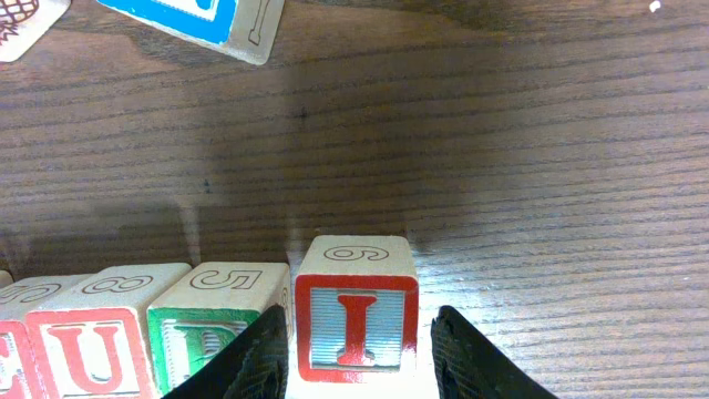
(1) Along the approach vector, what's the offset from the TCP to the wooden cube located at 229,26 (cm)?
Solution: About 1.2 centimeters, forward only.
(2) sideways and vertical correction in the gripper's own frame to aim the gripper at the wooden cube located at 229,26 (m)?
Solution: Shift 0.026 meters left and 0.072 meters up.
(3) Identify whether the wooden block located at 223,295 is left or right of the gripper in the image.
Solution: Left for the wooden block located at 223,295.
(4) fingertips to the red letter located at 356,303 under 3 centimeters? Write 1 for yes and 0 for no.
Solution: 1
